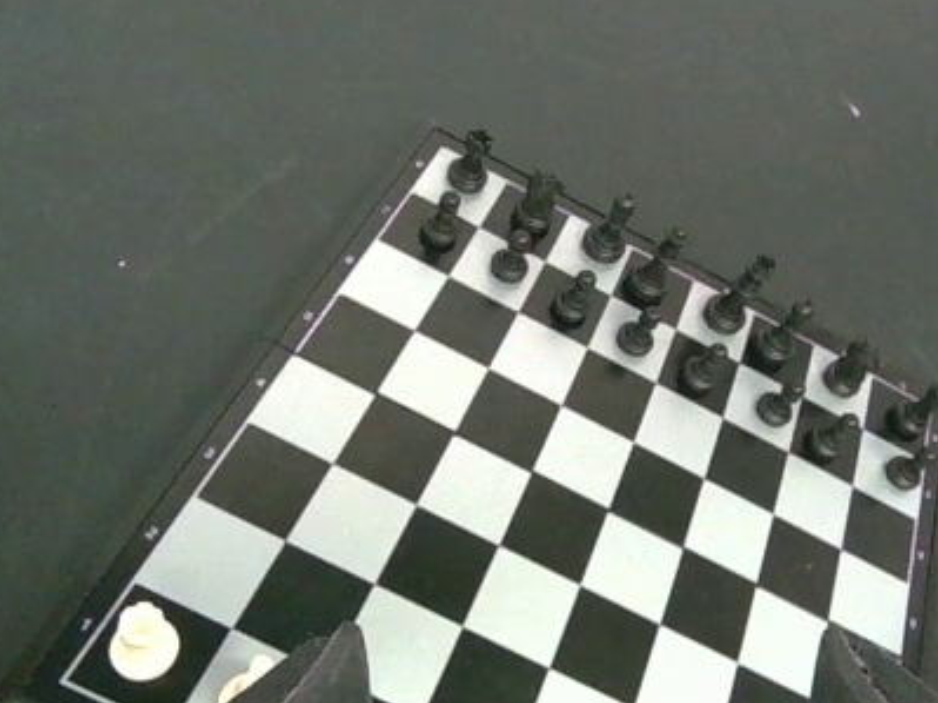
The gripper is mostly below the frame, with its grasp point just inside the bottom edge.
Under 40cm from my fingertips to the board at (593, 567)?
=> Yep
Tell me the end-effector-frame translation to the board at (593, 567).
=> 0.2cm to the left / 13.2cm down / 19.2cm forward
